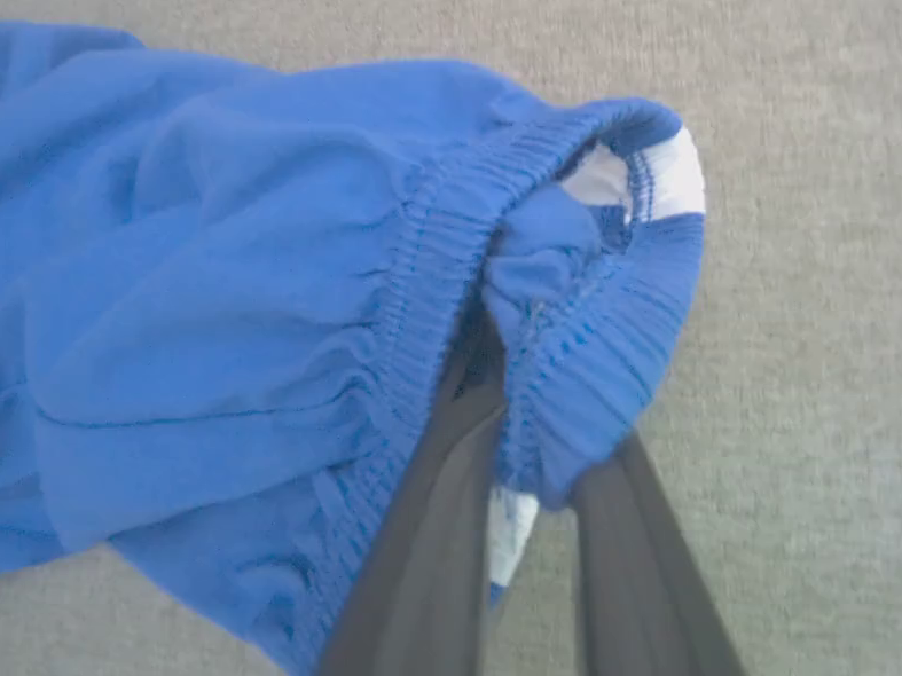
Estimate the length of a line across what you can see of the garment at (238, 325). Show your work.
Real span: about 13.3 cm
Opposite edges: (202, 612), (270, 71)
Span in the image = sqrt((270 - 202)^2 + (612 - 71)^2) = 545 px
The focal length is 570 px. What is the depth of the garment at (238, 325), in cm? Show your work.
Distance = focal length * real span / span in the image = 570 * 13.3 / 545 = 13.9 cm
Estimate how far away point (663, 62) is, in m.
0.153
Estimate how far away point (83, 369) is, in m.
0.124
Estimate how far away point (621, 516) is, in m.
0.065
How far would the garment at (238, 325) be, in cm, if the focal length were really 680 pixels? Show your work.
Distance = focal length * real span / span in the image = 680 * 13.3 / 545 = 16.6 cm
